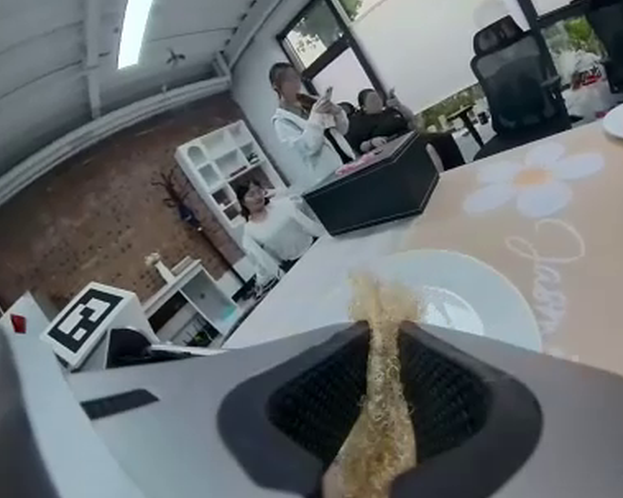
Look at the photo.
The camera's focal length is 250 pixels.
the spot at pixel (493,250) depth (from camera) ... 17.8 centimetres
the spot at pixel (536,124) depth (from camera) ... 93.0 centimetres
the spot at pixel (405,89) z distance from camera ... 217.8 centimetres
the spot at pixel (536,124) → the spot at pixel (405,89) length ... 164.3 centimetres
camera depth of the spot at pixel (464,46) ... 150.6 centimetres
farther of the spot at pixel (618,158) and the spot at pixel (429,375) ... the spot at pixel (618,158)
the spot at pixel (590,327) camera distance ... 8.1 centimetres
